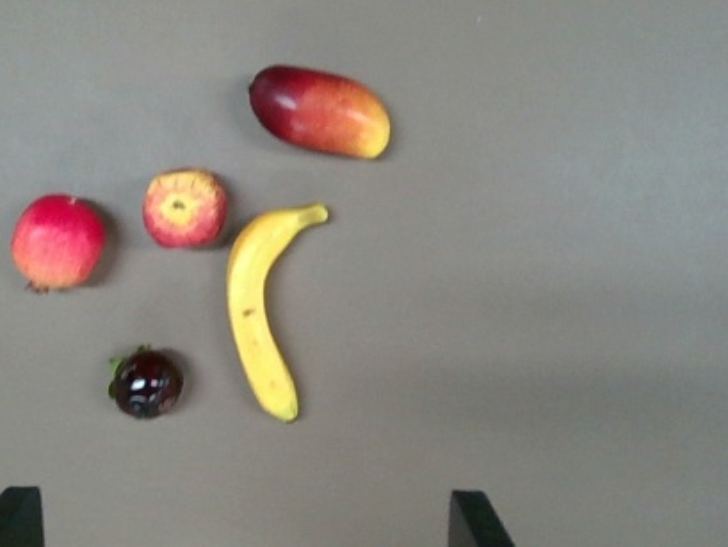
Q: Seen by the camera, which item is not farther right, the banana or the plain pinkish-red round fruit at x=59, y=232?
A: The plain pinkish-red round fruit.
Q: Cutting the print down the middle and keeping only the right piece, would you still have most of the plain pinkish-red round fruit at x=59, y=232?
A: No.
Q: Which image direction, left or right, takes a centred tool away from the apple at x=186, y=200?
A: Right.
